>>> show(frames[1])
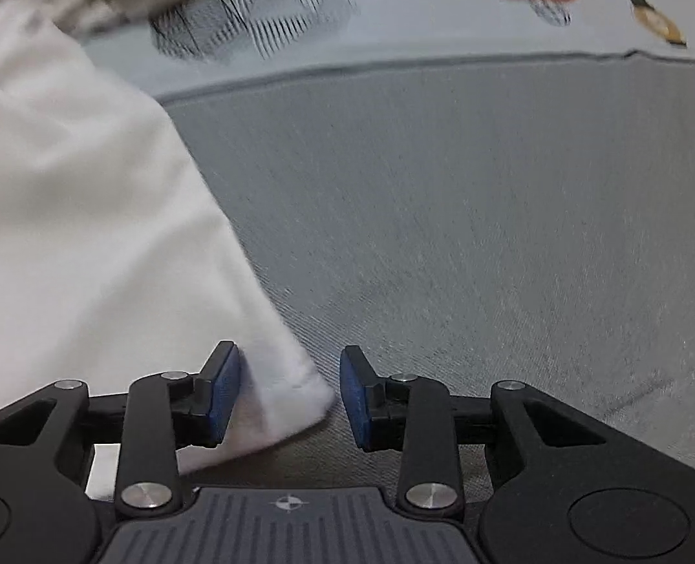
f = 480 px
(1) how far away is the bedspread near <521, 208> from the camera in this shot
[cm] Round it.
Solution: 22 cm
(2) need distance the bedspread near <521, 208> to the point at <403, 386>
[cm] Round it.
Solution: 15 cm
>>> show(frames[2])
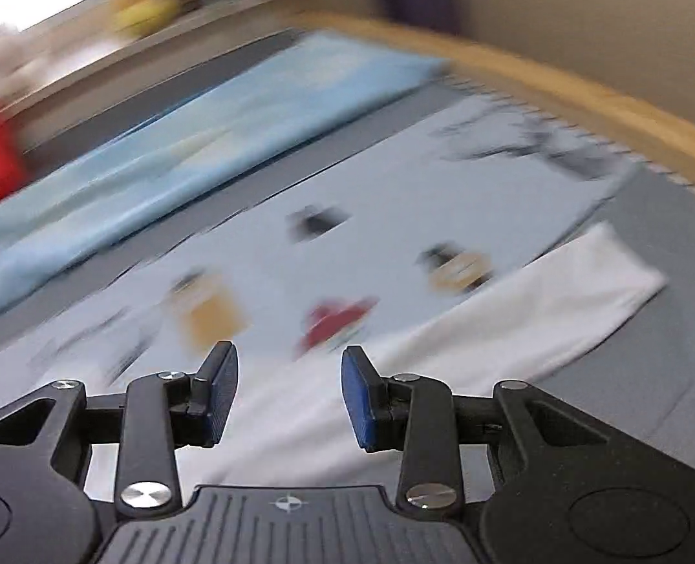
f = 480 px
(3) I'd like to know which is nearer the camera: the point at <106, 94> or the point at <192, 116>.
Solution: The point at <192, 116>
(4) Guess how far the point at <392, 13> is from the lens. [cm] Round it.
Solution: 113 cm
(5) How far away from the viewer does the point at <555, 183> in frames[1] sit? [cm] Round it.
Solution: 23 cm
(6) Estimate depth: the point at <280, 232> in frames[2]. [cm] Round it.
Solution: 57 cm
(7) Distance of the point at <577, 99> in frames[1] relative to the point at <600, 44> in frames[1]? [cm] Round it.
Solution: 8 cm
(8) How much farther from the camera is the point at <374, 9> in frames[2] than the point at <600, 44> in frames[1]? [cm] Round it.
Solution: 89 cm
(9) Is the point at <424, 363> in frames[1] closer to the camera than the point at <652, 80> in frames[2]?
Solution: Yes
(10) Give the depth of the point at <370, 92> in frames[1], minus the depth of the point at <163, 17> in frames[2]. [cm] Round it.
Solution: -89 cm
